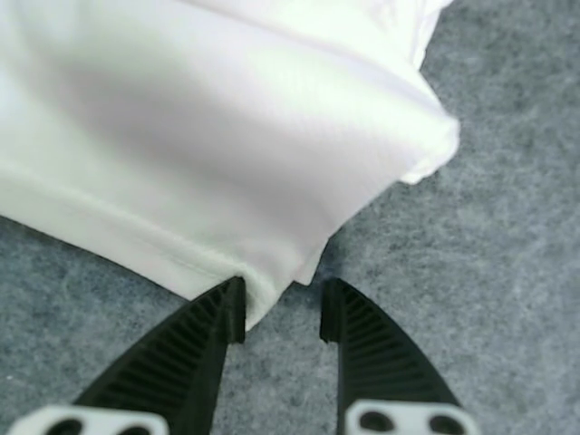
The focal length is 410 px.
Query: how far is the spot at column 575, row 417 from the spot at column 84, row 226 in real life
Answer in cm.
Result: 15.8
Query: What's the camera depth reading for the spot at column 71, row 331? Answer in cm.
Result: 12.6
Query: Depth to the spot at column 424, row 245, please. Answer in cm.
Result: 11.9
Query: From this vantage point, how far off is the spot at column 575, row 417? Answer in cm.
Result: 12.2
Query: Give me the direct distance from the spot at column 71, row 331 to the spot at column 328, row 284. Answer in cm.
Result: 7.9
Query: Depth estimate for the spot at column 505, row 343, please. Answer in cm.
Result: 12.1
